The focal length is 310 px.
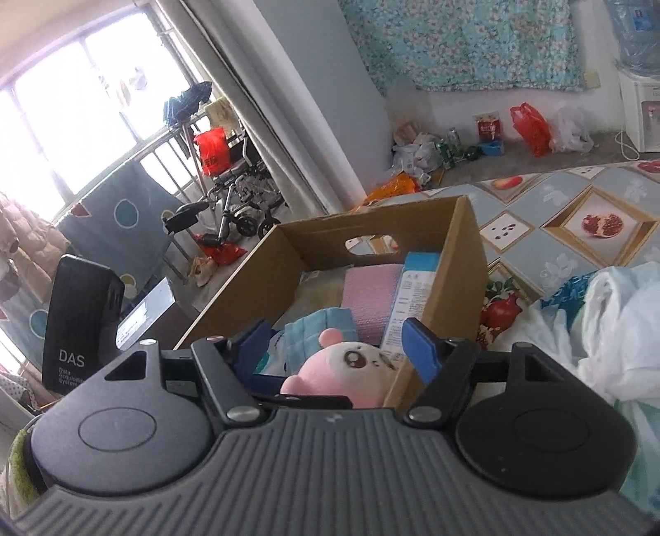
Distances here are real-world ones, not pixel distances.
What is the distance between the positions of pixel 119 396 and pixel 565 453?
9.5 cm

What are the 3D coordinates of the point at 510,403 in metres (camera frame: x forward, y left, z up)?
(0.055, -0.038, -0.032)

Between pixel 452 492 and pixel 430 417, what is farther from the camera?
pixel 430 417

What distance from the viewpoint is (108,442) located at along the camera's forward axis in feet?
0.130

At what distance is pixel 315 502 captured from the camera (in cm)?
3.6

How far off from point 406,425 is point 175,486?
0.046 meters

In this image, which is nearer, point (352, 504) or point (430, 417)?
point (352, 504)

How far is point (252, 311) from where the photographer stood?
1.448ft

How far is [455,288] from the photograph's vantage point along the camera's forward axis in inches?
10.21

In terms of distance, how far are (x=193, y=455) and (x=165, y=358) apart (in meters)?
0.047

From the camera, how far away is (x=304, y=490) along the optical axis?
38mm

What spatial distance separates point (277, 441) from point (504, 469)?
1.59 inches

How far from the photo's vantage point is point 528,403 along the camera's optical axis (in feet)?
0.171

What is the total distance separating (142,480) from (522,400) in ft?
0.253

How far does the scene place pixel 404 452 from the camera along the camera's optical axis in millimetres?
45

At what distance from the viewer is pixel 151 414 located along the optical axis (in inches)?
1.98

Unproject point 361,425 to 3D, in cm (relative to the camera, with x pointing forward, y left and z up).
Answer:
(5.3, -0.5, -3.2)

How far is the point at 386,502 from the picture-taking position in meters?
0.036

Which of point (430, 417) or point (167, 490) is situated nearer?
point (167, 490)

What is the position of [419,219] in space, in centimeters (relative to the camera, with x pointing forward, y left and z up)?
(36.5, -10.0, 4.6)

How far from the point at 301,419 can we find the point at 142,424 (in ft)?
0.110
